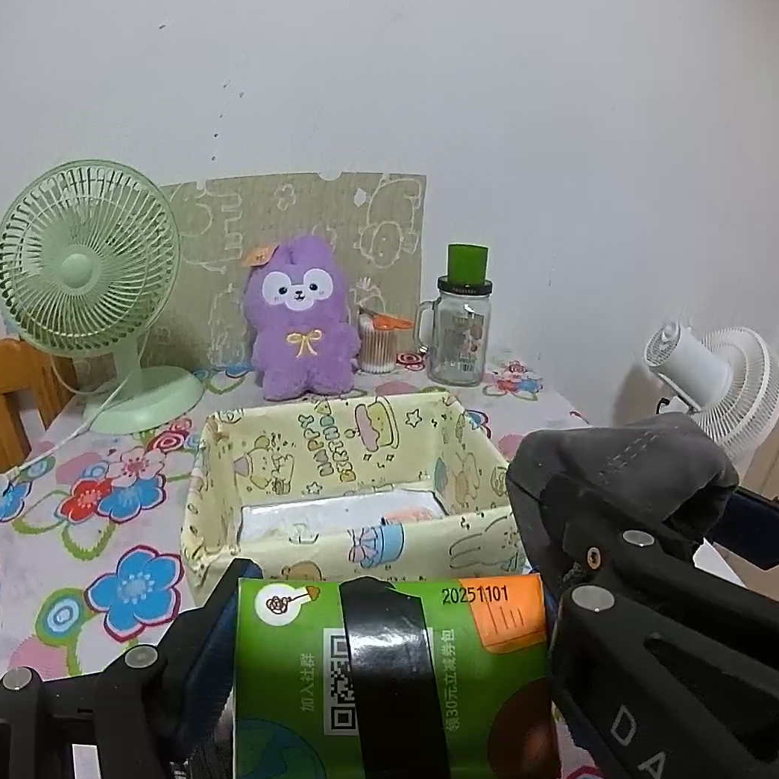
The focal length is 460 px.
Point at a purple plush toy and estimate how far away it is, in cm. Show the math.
Pixel: (295, 300)
Edge pixels: (250, 324), (347, 310)
Span in pixels = sqrt((347 - 250)^2 + (324 - 310)^2) = 98 px
True span: about 12.6 cm
Distance from the camera = focal length * true span / span in pixels = 460 * 12.6 / 98 = 59.1 cm
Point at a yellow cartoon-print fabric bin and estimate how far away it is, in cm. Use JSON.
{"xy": [420, 441], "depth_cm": 37.5}
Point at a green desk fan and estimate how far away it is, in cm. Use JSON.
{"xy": [84, 256], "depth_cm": 34.0}
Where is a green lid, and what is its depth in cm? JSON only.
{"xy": [465, 260], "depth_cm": 53.5}
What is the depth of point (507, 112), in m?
0.543
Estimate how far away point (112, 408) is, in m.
0.499
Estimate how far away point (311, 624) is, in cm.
9.1
